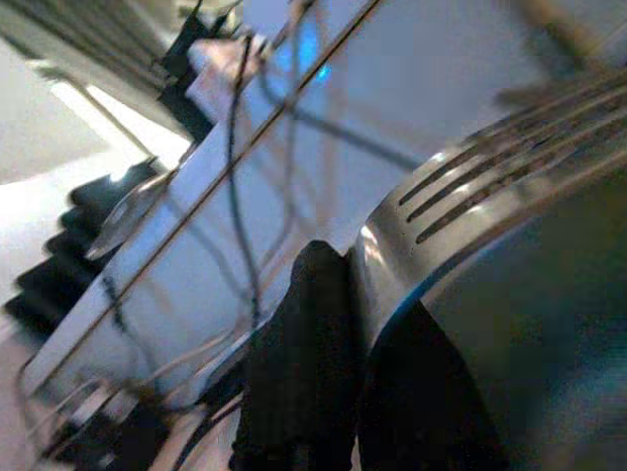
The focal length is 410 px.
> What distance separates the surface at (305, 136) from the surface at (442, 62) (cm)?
Roughly 15.1 cm.
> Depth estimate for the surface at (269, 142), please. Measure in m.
Roughly 0.429 m.
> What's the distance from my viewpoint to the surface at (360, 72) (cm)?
Roughly 38.8 cm.
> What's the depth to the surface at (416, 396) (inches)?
Roughly 2.4 in.
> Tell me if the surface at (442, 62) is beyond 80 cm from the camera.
No.
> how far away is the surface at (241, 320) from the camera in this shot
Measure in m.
Roughly 0.545 m.
